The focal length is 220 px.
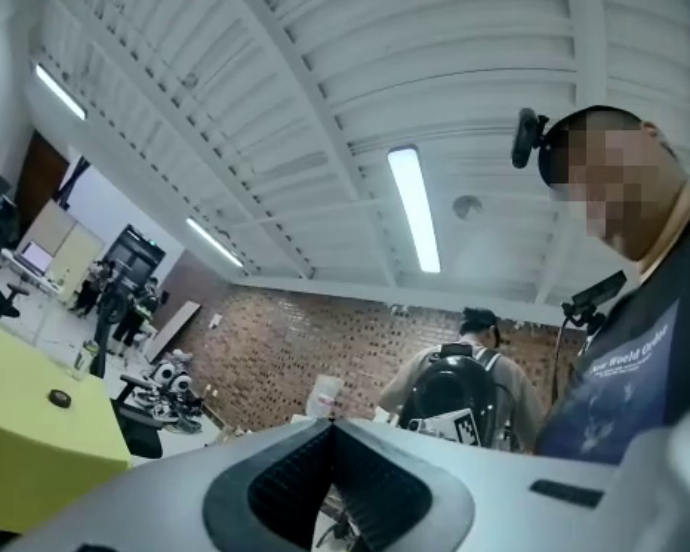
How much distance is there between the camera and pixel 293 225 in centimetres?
300.7

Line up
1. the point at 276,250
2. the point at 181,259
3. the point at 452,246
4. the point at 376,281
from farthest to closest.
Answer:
the point at 181,259, the point at 276,250, the point at 376,281, the point at 452,246

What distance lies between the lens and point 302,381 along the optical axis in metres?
2.590

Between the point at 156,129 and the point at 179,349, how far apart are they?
170.49 inches

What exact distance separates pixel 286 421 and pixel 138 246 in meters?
8.526

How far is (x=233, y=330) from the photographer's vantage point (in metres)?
3.755

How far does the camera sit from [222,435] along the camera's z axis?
190.1cm

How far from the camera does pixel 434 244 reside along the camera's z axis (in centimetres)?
178.4

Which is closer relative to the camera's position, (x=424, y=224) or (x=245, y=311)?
(x=424, y=224)

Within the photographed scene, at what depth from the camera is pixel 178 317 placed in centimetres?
468.6

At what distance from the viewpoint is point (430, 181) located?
1.823m

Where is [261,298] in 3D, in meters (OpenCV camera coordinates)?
(-1.554, 0.394, 3.977)

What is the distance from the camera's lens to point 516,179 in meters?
1.483

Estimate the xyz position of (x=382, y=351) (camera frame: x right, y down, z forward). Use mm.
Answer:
(438, 849, 2435)

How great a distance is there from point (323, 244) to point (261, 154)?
1.422 metres

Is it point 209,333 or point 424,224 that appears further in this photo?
point 209,333

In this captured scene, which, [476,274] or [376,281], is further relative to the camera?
[376,281]

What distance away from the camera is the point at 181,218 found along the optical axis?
3.587 meters

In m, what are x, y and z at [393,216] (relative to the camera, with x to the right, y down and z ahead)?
(0.494, -0.613, 2.296)

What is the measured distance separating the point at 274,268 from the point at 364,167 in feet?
9.770

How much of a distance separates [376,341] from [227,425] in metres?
2.504

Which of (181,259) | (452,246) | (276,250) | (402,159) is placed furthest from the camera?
(181,259)

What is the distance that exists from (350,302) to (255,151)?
2170mm
